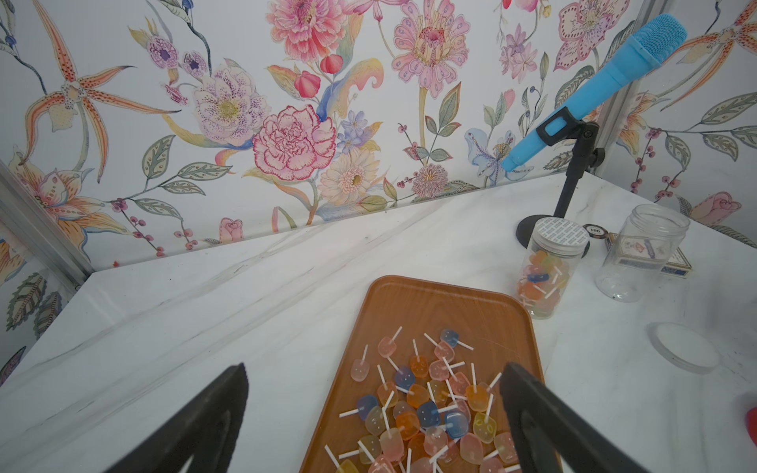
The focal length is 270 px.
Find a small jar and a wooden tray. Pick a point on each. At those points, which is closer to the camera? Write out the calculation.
Small jar: pixel (558, 242), depth: about 29.5 cm
Wooden tray: pixel (424, 306), depth: about 38.1 cm
Depths: 29.5 < 38.1
Answer: small jar
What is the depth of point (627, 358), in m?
0.311
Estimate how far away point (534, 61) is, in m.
0.560
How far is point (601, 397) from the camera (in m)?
0.281
